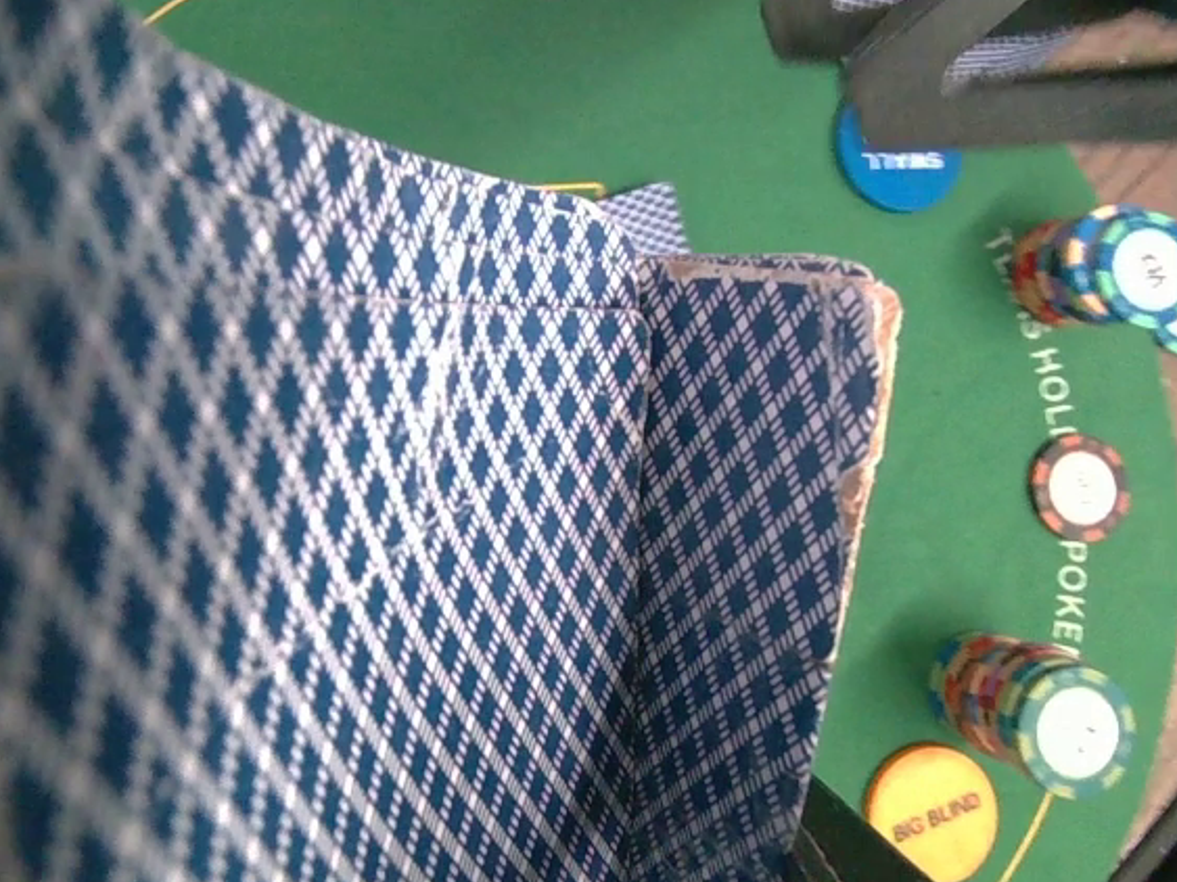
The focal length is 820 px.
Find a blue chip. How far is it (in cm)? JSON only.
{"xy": [904, 182], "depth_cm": 29.8}
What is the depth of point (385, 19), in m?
0.277
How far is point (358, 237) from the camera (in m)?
0.048
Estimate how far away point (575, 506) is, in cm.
6.6
